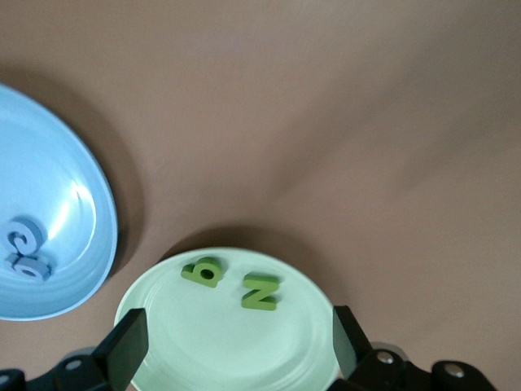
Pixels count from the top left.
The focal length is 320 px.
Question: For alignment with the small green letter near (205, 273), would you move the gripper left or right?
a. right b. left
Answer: b

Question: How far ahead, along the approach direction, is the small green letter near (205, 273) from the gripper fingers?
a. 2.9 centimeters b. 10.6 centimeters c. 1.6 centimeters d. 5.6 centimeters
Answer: b

